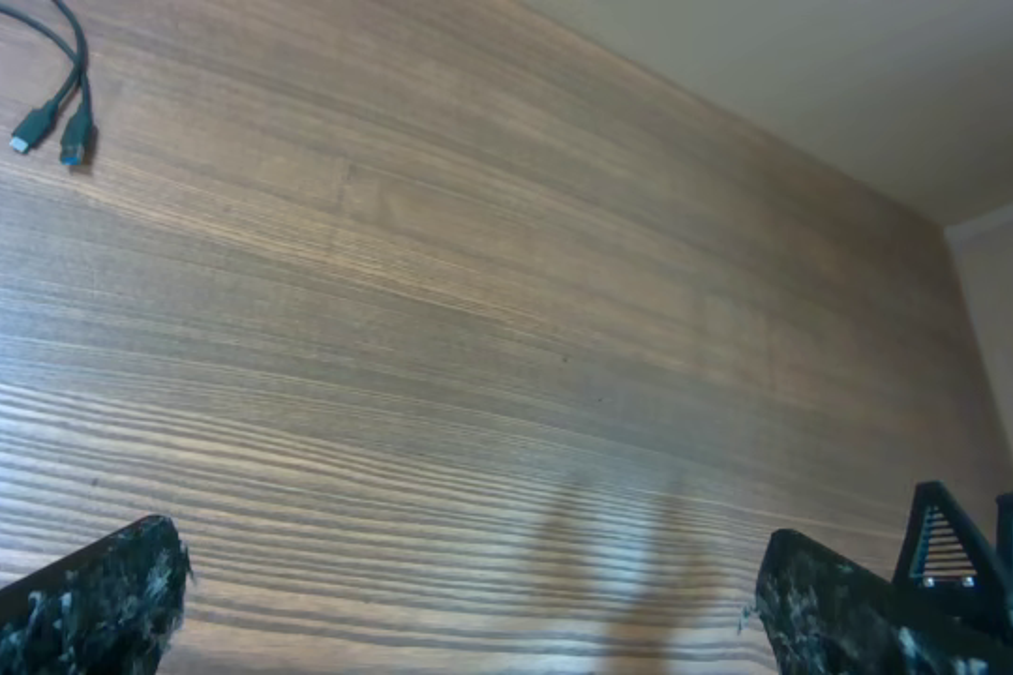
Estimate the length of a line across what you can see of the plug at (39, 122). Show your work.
Actual size ≈ 3.7 cm
Endpoints: (13, 148), (56, 106)
Apparent size = sqrt((56 - 13)^2 + (148 - 106)^2) = 60 px
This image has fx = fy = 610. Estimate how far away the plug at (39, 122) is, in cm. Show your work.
Depth = focal length * actual size / apparent size = 610 * 3.7 / 60 = 37.6 cm
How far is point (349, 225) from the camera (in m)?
0.463
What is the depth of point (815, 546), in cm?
8.4
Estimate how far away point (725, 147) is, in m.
0.742
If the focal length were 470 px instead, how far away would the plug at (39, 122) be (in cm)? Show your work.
Depth = focal length * actual size / apparent size = 470 * 3.7 / 60 = 29.0 cm
